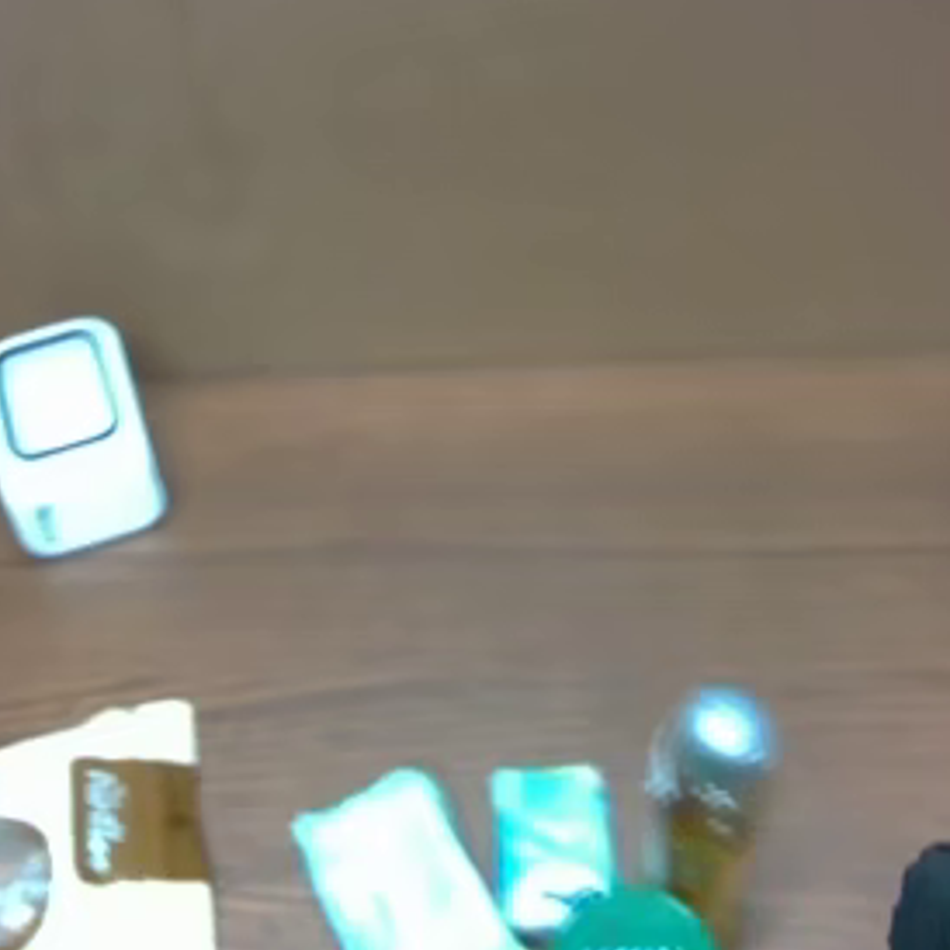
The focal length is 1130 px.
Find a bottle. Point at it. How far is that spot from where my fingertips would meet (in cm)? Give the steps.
Where the fingertips would meet: at (355, 897), depth ≈ 9.5 cm
Bottle: at (709, 767), depth ≈ 40.1 cm
Forward = object depth - fingertip depth = 40.1 - 9.5 = 30.6 cm
Right of the fingertips ≈ 12.6 cm
Down from the fingertips ≈ 6.7 cm
Distance = √(forward² + right² + down²) = √(30.6² + 12.6² + 6.7²) = 33.8 cm
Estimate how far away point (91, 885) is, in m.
0.521
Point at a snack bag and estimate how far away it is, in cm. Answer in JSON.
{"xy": [15, 858], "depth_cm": 53.0}
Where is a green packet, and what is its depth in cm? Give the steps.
Pixel: (549, 799)
Opposite edges: (501, 854), (612, 847)
Span in the image = √((612 - 501)² + (854 - 847)²) = 111 px
Actual span ≈ 5.0 cm
Depth = focal length × actual span / span in the image = 1130 × 5.0 / 111 = 50.9 cm
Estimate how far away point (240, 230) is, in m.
0.724
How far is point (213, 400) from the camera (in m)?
0.799
